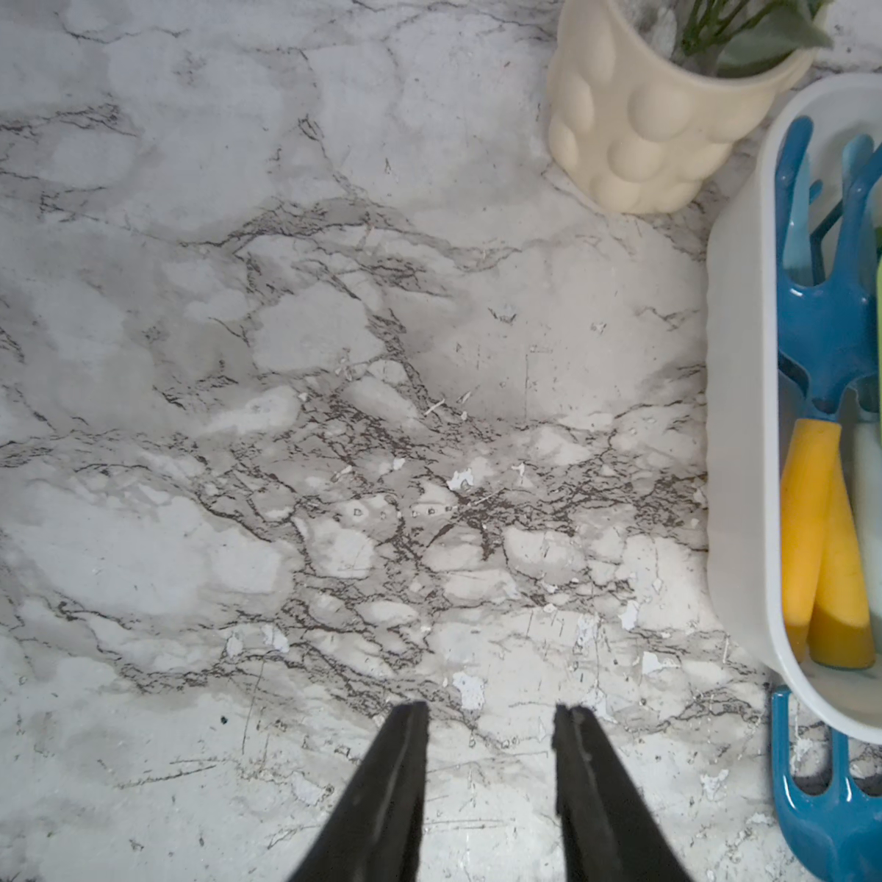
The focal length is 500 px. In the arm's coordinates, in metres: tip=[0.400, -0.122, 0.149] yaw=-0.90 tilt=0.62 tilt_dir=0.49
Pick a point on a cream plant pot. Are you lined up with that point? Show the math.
Cream plant pot: at (646, 123)
Spot straight below the gripper: (451, 610)
Offset right in the image ~ 0.070 m
Offset up in the image ~ 0.180 m
Image right, in the arm's axes = (cos(yaw), sin(yaw)) = (cos(-0.90), sin(-0.90)) = (0.622, -0.783)
Image up, in the arm's axes = (-sin(yaw), cos(yaw)) = (0.783, 0.622)
Move = offset right * image right + offset up * image up = 0.070 * (0.622, -0.783) + 0.180 * (0.783, 0.622) = (0.184, 0.057) m
Goal = tip + move = (0.400, -0.122) + (0.184, 0.057) = (0.584, -0.065) m
Distance to move = sqrt(0.184**2 + 0.057**2) = 0.193 m
Lined up (within 0.02 m)? 0.193 >= 0.02, so no
